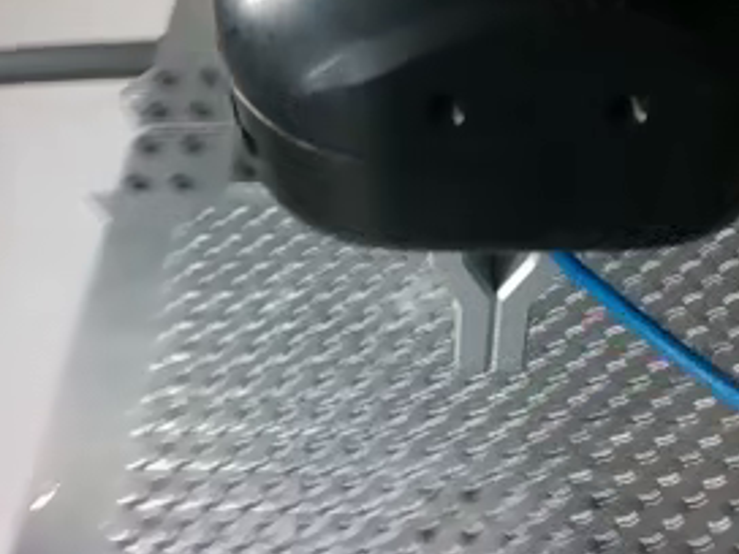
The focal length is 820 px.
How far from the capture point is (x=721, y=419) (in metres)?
0.382

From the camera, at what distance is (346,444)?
417 millimetres

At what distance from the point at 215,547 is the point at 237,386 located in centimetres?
8.5

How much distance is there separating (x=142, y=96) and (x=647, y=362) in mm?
380

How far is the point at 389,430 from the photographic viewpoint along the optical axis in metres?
0.415

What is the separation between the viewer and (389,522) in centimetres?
39.0

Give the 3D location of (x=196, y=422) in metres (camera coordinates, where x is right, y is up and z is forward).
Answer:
(-0.091, -0.077, 0.441)

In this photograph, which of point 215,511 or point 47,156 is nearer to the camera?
point 215,511

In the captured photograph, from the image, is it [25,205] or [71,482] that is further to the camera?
[25,205]

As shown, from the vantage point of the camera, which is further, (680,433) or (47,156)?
(47,156)

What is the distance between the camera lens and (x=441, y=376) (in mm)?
426

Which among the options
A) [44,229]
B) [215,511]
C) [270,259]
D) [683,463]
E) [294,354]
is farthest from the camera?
[44,229]

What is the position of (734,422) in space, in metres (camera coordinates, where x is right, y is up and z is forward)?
(0.174, -0.069, 0.380)

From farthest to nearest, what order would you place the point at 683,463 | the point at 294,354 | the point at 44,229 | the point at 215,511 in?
1. the point at 44,229
2. the point at 294,354
3. the point at 215,511
4. the point at 683,463

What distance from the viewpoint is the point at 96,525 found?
1.386 ft

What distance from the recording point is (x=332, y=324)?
45.5cm

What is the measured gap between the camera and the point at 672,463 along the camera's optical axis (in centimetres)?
37.7

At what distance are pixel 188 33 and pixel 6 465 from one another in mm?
319

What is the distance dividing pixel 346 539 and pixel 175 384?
0.435ft

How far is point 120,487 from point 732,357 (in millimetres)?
316

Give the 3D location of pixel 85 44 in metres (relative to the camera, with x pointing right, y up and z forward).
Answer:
(-0.216, 0.177, 0.661)

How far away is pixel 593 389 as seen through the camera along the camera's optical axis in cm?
40.4

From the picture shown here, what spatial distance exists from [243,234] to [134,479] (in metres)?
0.154
